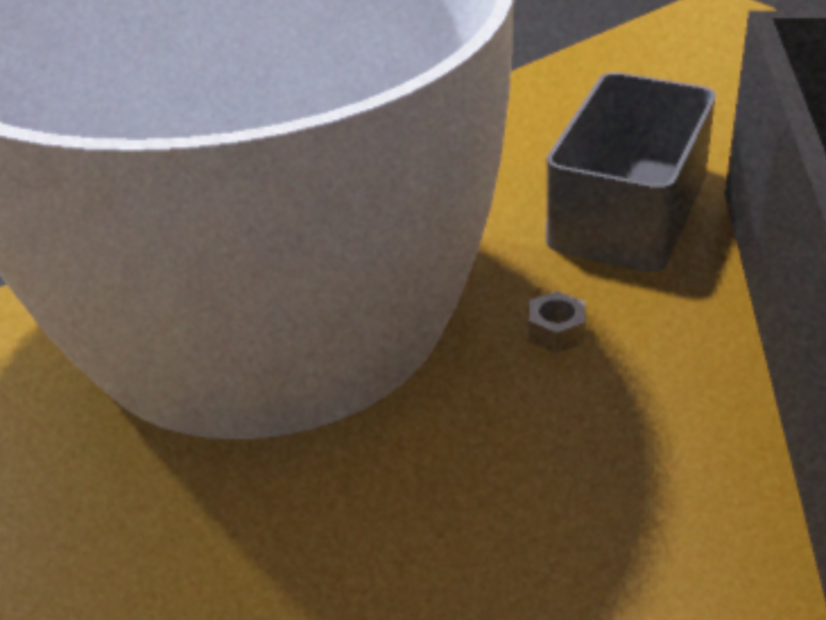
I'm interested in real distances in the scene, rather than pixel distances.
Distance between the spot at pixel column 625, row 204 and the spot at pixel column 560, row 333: 5.8 centimeters
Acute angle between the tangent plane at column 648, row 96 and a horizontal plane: 90 deg
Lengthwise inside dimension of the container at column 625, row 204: 7.5 centimeters
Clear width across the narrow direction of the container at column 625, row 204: 4.5 centimeters
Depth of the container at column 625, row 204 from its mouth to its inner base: 3.7 centimeters
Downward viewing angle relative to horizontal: 40 deg
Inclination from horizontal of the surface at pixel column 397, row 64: 80 deg
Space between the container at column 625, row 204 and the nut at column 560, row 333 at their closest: 3.5 centimeters
